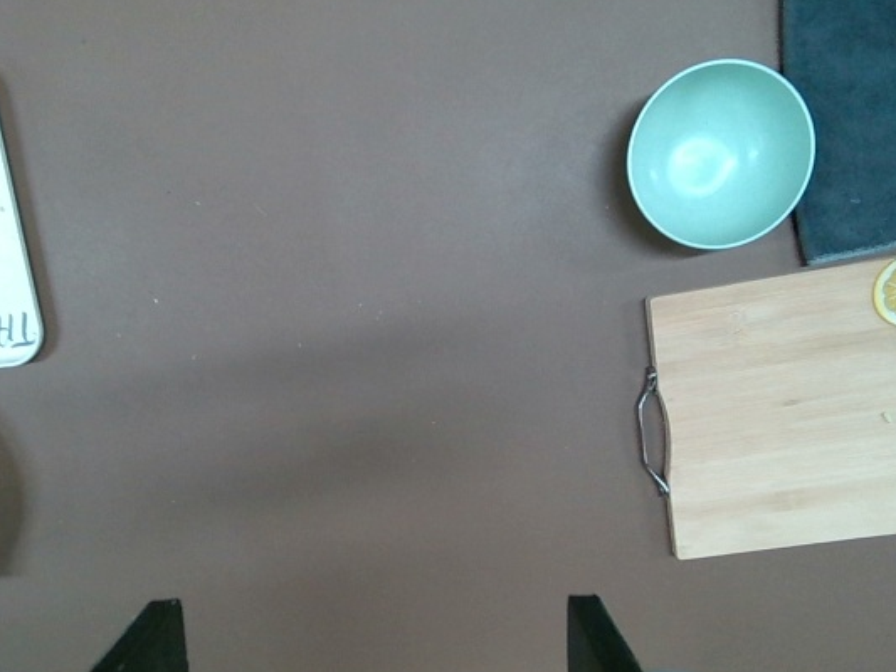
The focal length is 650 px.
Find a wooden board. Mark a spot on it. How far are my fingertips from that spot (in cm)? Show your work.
Where the fingertips would meet: pixel (378, 607), depth ≈ 16.4 cm
Wooden board: pixel (811, 409), depth ≈ 54.0 cm
Forward = object depth - fingertip depth = 54.0 - 16.4 = 37.6 cm
Right of the fingertips ≈ 33.7 cm
Down from the fingertips ≈ -2.8 cm
Straight-line distance = sqrt(forward^2 + right^2 + down^2) = sqrt(37.6^2 + 33.7^2 + (-2.8)^2) = 50.6 cm
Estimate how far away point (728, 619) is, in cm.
58.9
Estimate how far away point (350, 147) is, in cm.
53.8
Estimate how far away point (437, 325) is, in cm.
56.1
